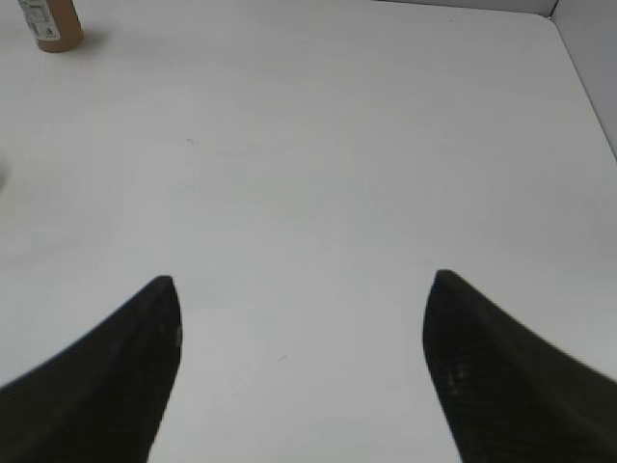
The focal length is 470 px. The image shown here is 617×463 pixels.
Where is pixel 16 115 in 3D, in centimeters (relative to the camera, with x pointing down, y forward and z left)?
(-9.5, 45.8, 28.2)

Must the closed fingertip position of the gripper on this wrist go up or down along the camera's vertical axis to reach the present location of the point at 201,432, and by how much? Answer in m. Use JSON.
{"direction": "down", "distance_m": 0.109}

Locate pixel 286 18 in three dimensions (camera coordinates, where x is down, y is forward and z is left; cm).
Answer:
(-23.8, 58.0, 2.9)

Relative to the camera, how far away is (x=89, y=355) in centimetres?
8.1

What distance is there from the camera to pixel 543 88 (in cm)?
51.8

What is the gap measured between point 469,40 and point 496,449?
1.851ft

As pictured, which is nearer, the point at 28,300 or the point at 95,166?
the point at 28,300

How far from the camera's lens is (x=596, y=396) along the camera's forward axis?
6.9 centimetres

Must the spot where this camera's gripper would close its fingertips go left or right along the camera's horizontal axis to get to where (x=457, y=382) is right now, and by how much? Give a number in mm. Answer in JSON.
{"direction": "right", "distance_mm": 33}

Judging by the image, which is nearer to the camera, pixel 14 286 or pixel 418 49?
pixel 14 286

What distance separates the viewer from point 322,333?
33.5 centimetres

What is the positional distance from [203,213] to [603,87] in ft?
1.380

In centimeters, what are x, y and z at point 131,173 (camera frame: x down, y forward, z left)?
(-3.6, 41.9, 15.8)

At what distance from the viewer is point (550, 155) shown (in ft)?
1.490

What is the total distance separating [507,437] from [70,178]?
414mm

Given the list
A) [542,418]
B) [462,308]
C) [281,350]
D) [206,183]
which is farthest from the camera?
[206,183]

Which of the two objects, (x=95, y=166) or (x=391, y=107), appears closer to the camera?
(x=95, y=166)

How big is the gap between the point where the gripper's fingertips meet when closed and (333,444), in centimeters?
20.7

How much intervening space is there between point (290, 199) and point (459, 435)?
31.5cm

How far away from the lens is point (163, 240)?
377mm

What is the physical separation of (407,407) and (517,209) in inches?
7.97

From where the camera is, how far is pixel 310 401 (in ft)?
1.006

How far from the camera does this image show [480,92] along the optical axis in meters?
0.509

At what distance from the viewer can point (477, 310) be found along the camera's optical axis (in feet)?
0.323

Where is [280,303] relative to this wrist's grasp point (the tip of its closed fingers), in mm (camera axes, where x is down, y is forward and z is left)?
(40, 227, 21)

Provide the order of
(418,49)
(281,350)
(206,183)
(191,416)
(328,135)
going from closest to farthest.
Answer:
(191,416), (281,350), (206,183), (328,135), (418,49)

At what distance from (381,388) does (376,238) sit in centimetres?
12.0
